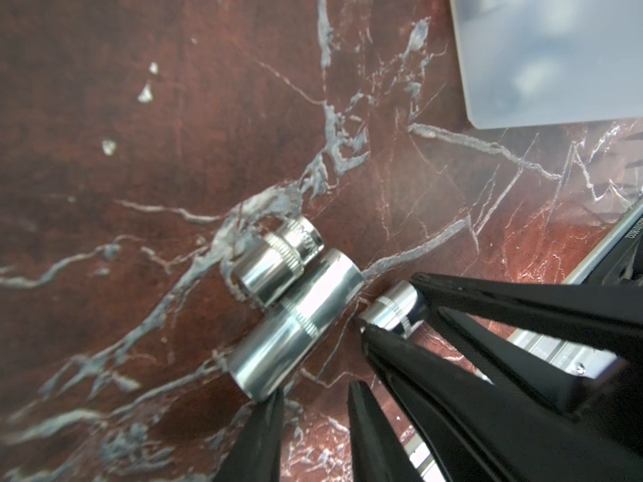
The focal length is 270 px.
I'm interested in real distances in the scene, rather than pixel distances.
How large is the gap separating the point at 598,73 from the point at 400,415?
5.72 inches

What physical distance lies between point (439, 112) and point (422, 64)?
2.0 cm

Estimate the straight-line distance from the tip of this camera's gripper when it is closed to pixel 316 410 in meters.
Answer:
0.02

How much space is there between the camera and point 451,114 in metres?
0.12

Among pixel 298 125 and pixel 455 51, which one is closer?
pixel 298 125

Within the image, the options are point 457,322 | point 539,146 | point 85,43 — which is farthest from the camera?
point 539,146

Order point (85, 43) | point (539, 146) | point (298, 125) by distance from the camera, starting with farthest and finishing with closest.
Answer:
point (539, 146) → point (298, 125) → point (85, 43)

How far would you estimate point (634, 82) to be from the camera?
7.9 cm

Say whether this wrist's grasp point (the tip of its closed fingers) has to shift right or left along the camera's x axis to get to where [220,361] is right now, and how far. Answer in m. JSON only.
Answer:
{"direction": "left", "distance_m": 0.030}

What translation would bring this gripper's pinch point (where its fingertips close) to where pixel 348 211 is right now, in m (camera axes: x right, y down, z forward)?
(0.013, -0.061, 0.008)

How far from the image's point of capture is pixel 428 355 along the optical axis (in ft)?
0.26

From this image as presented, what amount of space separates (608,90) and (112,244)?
0.484 ft

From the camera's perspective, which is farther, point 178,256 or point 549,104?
point 549,104

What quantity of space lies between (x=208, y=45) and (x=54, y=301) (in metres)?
0.07

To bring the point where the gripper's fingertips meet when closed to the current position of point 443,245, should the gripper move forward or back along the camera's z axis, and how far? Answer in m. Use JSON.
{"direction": "forward", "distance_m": 0.039}

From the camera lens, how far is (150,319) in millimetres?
74

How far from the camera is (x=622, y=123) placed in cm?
22.9

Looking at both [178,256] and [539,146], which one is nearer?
[178,256]

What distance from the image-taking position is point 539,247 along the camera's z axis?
18.5cm

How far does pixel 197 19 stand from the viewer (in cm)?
7.0

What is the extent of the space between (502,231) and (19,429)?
20.8 cm

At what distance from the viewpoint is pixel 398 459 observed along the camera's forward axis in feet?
0.20

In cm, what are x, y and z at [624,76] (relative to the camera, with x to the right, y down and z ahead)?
(8.7, -4.4, 8.0)

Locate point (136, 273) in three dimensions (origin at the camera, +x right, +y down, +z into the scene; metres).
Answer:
(-0.050, 0.008, 0.071)

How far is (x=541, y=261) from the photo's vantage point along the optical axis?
7.47 inches

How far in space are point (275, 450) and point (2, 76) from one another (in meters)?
0.11

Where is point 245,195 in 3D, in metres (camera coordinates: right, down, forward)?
(-0.024, -0.013, 0.083)
